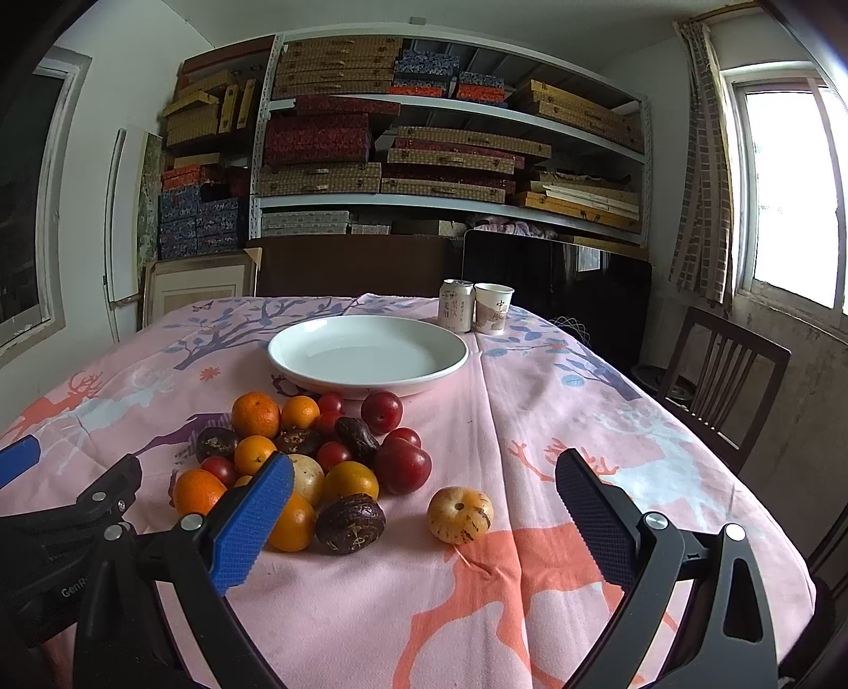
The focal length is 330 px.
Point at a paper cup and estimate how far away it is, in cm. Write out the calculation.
Position in the image: (493, 297)
Edge pixels: (475, 308), (508, 308)
Apparent span = 508 - 475 = 33 px
True span ~ 5.8 cm
Depth = focal length * true span / apparent span = 330 * 5.8 / 33 = 58.0 cm
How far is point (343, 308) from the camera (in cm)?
66.4
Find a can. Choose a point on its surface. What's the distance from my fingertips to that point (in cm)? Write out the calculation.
Where the fingertips would meet: pixel (429, 451), depth ~ 12.9 cm
Can: pixel (457, 292), depth ~ 55.4 cm
Forward = object depth - fingertip depth = 55.4 - 12.9 = 42.5 cm
Right of the fingertips ~ 5.2 cm
Down from the fingertips ~ -15.5 cm
Distance = sqrt(forward**2 + right**2 + down**2) = sqrt(42.5**2 + 5.2**2 + (-15.5)**2) = 45.5 cm
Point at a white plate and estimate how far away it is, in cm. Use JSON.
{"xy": [354, 357], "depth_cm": 43.3}
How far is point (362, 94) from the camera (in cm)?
101.5
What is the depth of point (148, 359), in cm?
36.7
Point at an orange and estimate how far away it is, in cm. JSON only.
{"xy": [254, 410], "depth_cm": 24.6}
